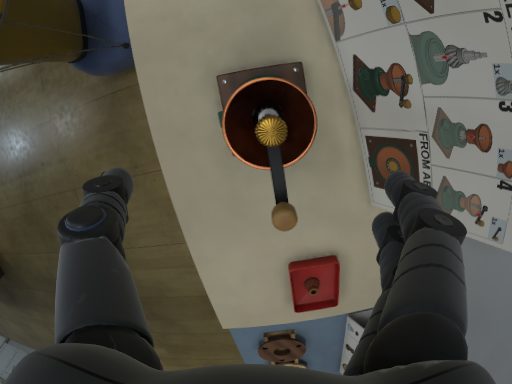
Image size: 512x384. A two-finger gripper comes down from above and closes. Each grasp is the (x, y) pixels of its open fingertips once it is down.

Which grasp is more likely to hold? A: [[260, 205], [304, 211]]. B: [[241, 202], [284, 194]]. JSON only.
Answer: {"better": "A", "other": "finger_hits_object"}

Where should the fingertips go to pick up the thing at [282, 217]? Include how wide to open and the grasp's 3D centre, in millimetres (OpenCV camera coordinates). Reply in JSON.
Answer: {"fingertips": [[261, 210], [304, 203]], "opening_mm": 47, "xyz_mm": [29, 16, 276]}

